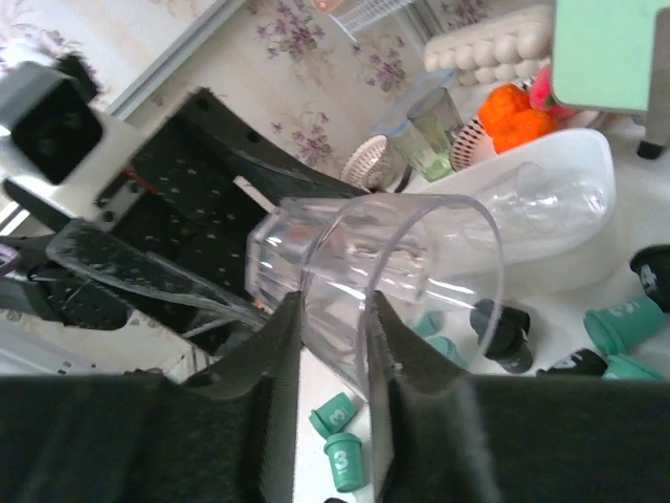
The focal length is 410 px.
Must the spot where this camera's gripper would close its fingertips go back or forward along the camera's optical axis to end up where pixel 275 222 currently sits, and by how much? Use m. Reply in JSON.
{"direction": "forward", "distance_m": 0.042}

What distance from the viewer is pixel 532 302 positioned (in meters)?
0.373

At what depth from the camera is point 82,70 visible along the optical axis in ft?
0.606

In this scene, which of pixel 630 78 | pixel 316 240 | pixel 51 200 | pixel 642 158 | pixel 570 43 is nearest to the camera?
pixel 316 240

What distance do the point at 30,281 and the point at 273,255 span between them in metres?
0.203

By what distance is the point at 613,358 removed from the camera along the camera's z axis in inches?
10.55

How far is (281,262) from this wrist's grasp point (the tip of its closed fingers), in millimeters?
38

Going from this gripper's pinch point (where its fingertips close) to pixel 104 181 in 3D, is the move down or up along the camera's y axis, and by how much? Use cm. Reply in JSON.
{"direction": "up", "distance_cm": 5.3}

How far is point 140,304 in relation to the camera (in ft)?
0.636

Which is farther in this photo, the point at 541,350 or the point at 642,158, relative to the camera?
the point at 642,158

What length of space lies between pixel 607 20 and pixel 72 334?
908 millimetres

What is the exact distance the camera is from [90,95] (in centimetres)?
18.7

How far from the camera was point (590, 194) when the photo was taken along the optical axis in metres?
0.406

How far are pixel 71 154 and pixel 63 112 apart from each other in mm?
20

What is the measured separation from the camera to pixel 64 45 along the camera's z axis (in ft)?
2.121

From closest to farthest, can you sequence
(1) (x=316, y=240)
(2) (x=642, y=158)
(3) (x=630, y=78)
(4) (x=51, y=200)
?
(1) (x=316, y=240)
(4) (x=51, y=200)
(3) (x=630, y=78)
(2) (x=642, y=158)

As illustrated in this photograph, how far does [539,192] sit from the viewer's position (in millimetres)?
443

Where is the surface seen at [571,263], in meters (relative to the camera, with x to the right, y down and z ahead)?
(0.182, 0.007, 0.319)

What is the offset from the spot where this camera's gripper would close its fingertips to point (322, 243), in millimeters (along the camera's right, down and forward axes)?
(0, -22, 11)

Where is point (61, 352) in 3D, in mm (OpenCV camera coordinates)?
(-311, 111, 457)

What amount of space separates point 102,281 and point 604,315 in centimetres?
31.3

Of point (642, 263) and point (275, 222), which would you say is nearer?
point (275, 222)

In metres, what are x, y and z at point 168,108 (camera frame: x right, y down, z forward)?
(-0.299, -0.256, 0.718)

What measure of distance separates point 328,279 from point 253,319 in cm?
5.0

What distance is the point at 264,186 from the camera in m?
0.234

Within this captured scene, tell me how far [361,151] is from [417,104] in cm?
12.7

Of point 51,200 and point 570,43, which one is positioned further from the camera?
point 570,43
